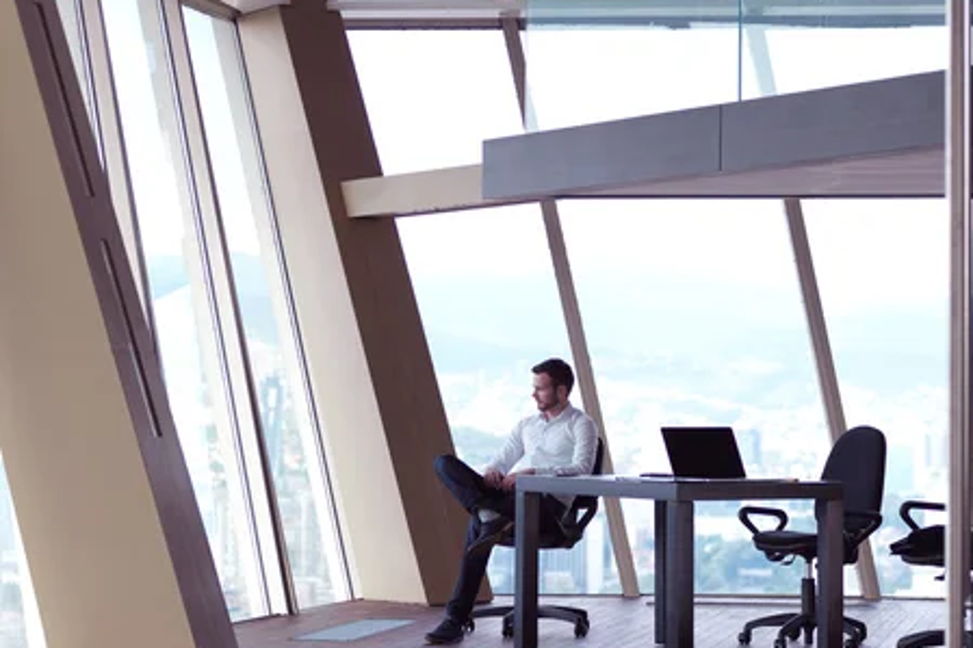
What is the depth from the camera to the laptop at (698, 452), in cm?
744.1
